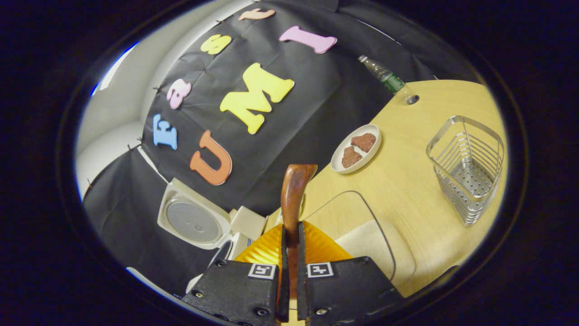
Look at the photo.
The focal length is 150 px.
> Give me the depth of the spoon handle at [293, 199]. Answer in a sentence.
In this image, the depth of the spoon handle at [293, 199] is roughly 12.0 centimetres.
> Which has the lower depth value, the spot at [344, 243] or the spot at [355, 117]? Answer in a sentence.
Measured from the camera, the closer of the spot at [344, 243] and the spot at [355, 117] is the spot at [344, 243].
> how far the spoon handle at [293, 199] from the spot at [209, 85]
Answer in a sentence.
Between the spoon handle at [293, 199] and the spot at [209, 85], the distance is 85.5 centimetres.
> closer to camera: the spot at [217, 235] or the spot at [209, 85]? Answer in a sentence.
Measured from the camera, the closer of the spot at [217, 235] and the spot at [209, 85] is the spot at [217, 235].
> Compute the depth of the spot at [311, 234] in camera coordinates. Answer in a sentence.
The spot at [311, 234] is at a depth of 10.9 centimetres.
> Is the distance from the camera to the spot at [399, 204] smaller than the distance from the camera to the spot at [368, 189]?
Yes
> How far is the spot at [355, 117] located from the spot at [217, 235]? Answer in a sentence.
The spot at [355, 117] and the spot at [217, 235] sit about 72.4 centimetres from each other.
